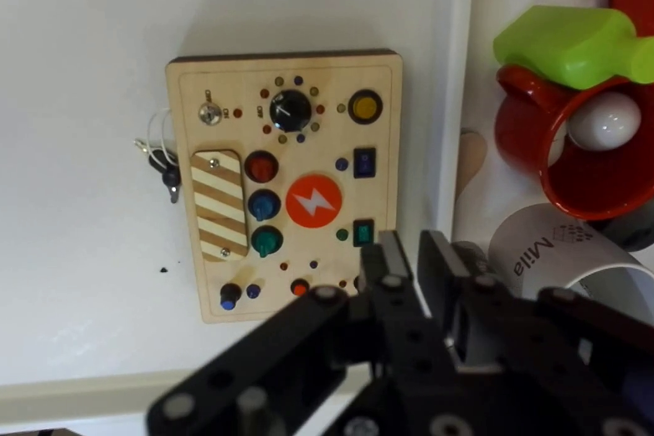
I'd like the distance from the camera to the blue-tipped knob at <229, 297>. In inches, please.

13.0 inches.

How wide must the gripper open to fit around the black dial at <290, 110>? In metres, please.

0.027 metres.

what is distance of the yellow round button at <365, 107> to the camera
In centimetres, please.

29.7 centimetres.

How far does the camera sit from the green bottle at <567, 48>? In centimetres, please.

24.7 centimetres.

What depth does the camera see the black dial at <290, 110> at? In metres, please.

0.285 metres.

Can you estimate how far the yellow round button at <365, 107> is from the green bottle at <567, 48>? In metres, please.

0.118 metres.

